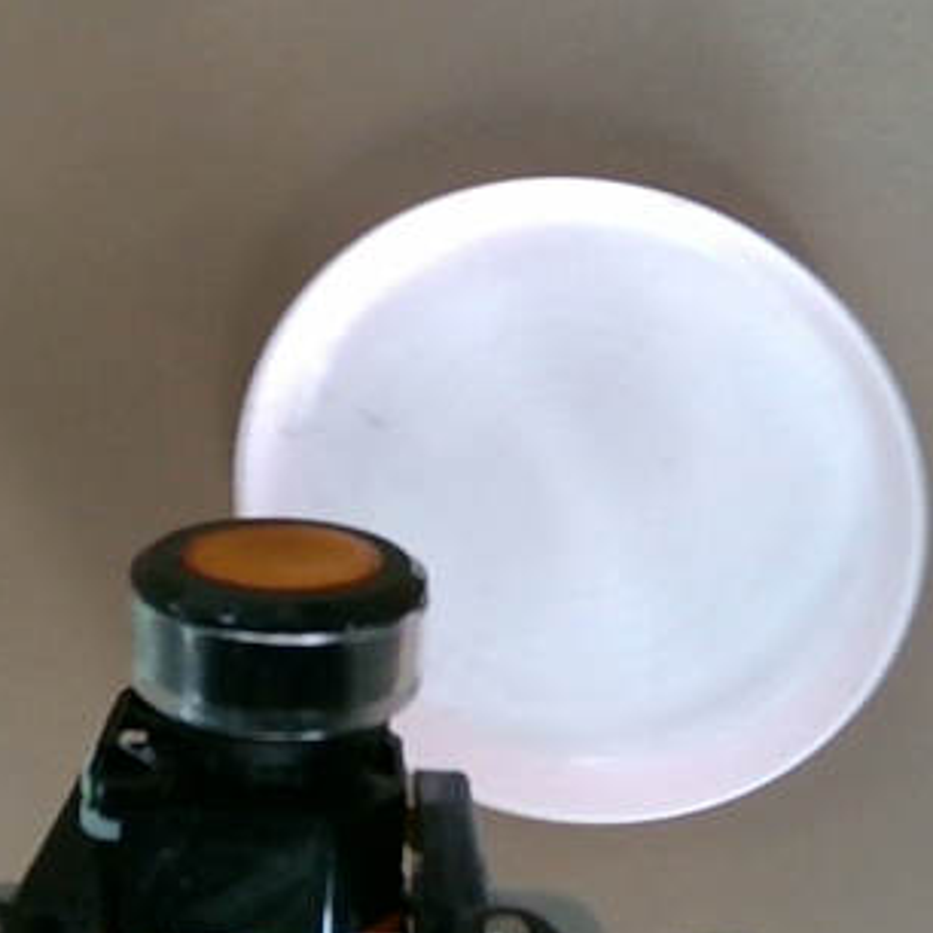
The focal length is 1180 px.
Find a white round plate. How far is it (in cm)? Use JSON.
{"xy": [638, 446], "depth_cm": 32.3}
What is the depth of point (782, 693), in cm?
32.3
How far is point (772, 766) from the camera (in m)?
0.323
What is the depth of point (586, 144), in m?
0.311
